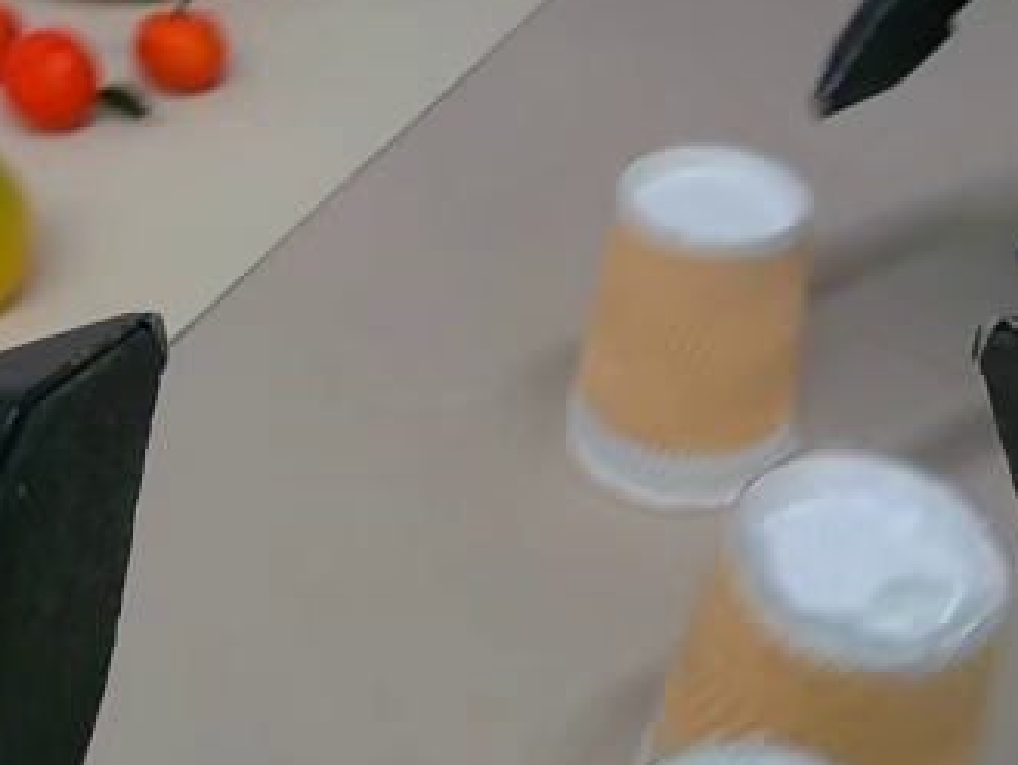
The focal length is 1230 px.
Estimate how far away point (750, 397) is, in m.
0.34
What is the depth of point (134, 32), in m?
0.56
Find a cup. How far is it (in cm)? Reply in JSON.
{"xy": [685, 401], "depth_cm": 33.7}
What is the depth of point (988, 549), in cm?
22.6
